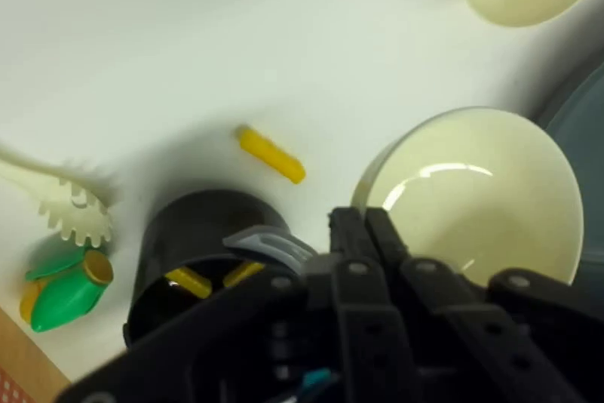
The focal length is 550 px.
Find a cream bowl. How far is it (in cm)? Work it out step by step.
Pixel: (479, 186)
Opposite edges: (388, 151), (583, 237)
Size in pixels = √((583 − 388)² + (237 − 151)²) = 213 px
Actual size ≈ 7.3 cm
Distance = focal length × actual size / size in pixels = 550 × 7.3 / 213 = 18.8 cm
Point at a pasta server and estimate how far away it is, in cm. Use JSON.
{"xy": [11, 173], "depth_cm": 35.3}
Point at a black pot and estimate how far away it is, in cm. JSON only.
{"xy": [182, 233], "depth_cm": 32.9}
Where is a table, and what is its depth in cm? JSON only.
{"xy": [191, 37], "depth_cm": 32.5}
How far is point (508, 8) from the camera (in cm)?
31.3
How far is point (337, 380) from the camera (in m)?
0.093
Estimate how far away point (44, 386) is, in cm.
43.3
